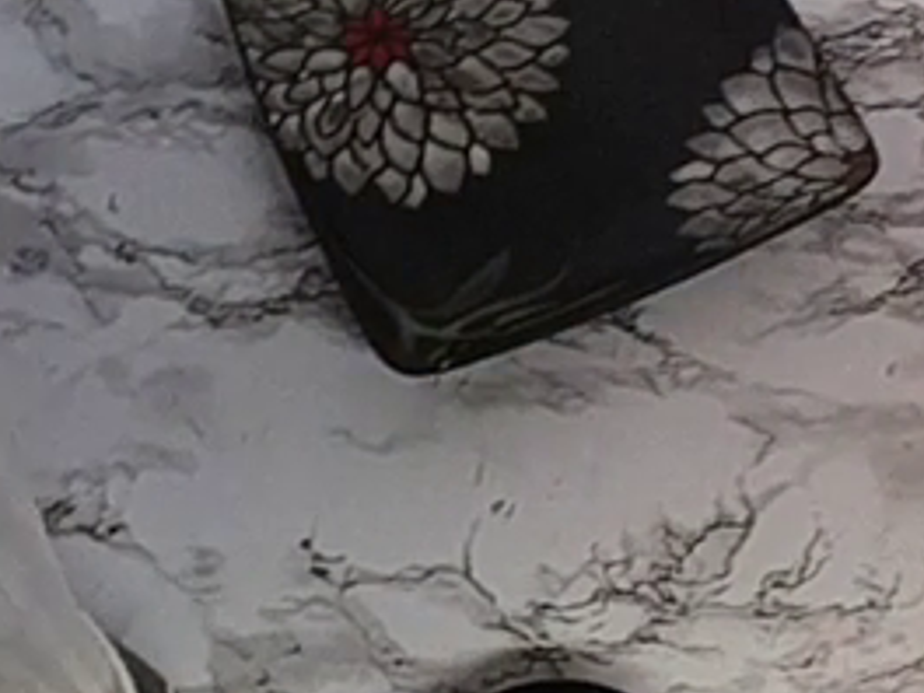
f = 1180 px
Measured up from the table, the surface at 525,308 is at 0.02 m.
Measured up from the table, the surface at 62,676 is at 0.12 m.
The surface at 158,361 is 0.00 m above the table.
